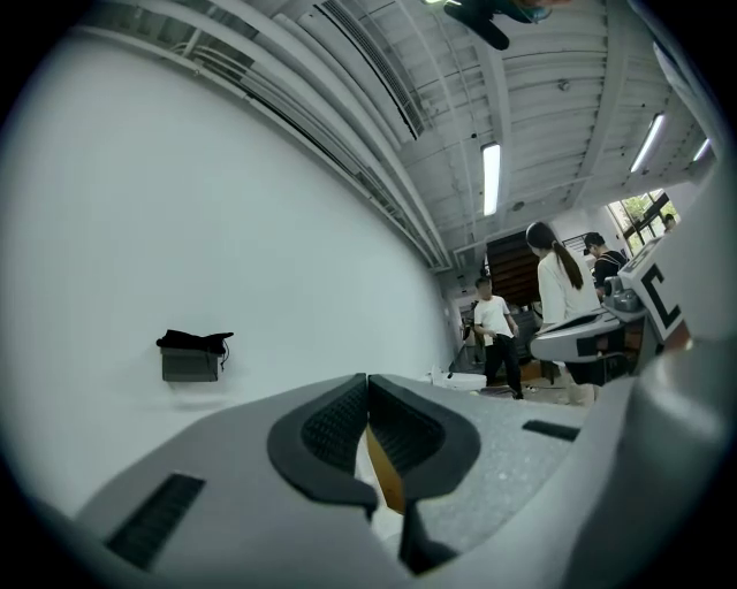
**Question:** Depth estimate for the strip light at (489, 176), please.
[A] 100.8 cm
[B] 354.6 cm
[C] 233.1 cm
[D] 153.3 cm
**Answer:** D

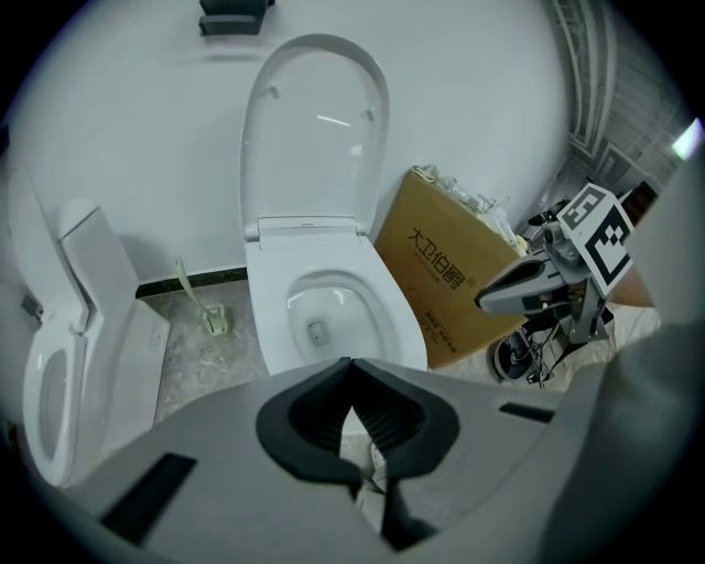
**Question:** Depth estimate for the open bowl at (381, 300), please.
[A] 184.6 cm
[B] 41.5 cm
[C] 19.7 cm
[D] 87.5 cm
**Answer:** B

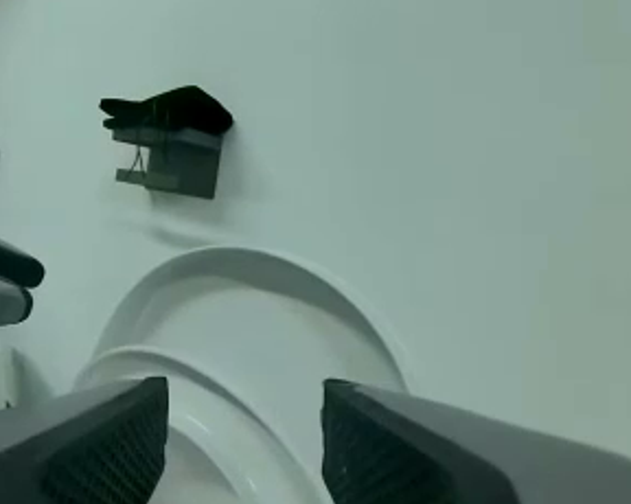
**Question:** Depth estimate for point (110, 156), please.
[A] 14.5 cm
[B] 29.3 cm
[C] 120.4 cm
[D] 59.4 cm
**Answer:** D

